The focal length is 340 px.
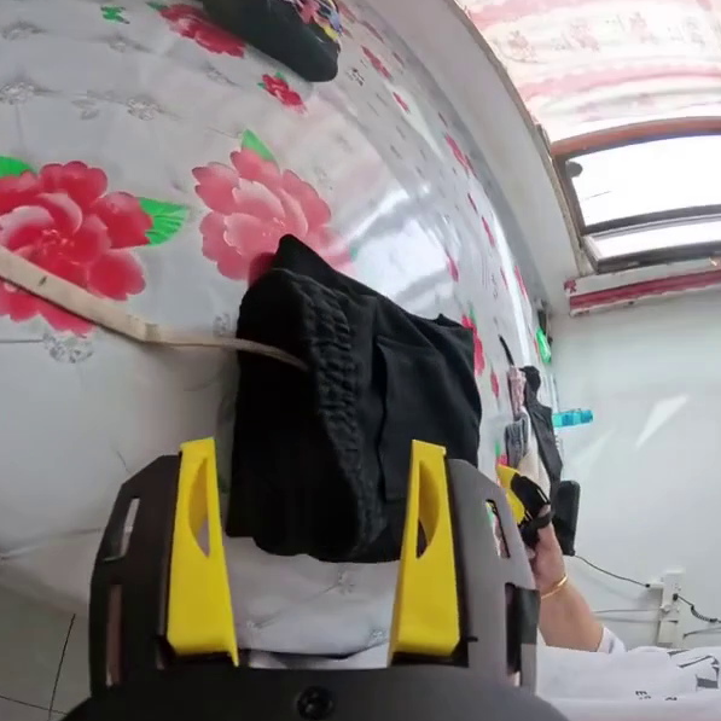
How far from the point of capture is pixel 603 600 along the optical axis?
1.165m

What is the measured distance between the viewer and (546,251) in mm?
2080

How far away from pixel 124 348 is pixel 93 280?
53 mm

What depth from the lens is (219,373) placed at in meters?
0.242

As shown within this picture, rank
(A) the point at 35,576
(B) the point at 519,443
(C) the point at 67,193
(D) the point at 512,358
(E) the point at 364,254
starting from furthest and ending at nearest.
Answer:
(D) the point at 512,358 → (B) the point at 519,443 → (E) the point at 364,254 → (C) the point at 67,193 → (A) the point at 35,576

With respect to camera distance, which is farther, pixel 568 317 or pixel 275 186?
pixel 568 317

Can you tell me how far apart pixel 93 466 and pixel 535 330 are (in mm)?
2284

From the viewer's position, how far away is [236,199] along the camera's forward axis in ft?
0.996

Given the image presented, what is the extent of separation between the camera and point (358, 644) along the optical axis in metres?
0.289

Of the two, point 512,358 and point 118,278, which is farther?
point 512,358

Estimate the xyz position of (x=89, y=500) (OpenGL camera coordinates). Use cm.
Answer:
(-15.5, -7.2, -14.2)

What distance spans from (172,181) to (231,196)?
61mm

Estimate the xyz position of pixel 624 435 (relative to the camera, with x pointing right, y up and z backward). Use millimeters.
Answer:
(1550, -337, -1613)

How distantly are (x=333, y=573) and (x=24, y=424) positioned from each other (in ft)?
0.919

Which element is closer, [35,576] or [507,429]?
[35,576]

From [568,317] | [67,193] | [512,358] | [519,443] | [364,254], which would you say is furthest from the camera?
[568,317]

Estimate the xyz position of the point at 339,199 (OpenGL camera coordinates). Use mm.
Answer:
(-24, 226, -457)

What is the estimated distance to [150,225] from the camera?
0.226 meters

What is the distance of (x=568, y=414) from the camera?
5.573 ft

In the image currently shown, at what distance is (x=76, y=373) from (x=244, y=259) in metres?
0.177

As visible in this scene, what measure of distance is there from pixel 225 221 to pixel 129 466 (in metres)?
0.225

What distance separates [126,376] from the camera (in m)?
0.184

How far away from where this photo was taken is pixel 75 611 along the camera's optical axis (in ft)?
0.379
